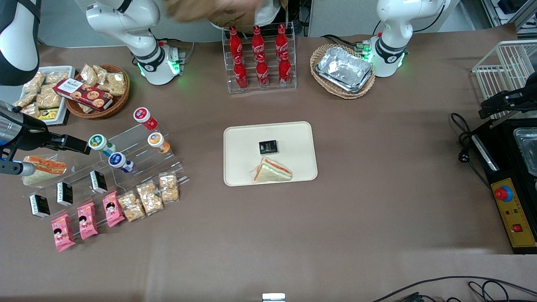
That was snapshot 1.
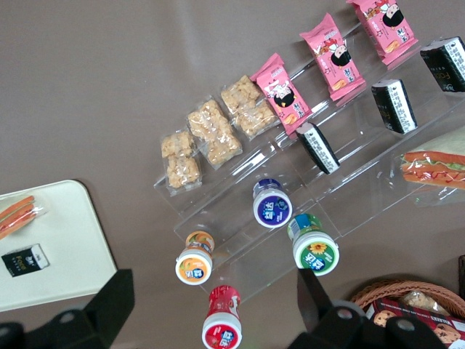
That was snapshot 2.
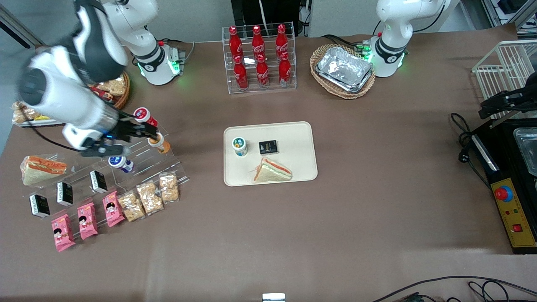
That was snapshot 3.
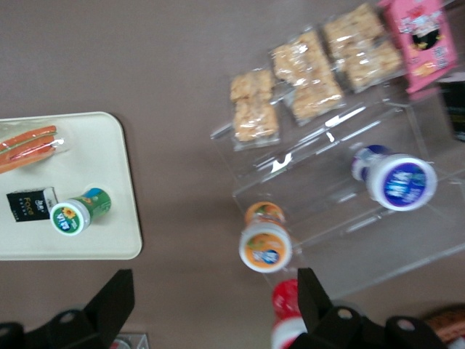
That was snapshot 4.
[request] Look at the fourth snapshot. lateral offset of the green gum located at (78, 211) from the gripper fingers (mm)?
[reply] 223 millimetres left
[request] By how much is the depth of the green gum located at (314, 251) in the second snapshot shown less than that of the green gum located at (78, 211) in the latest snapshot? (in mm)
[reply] 67 millimetres
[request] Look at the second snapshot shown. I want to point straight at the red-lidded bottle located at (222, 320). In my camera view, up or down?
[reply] down
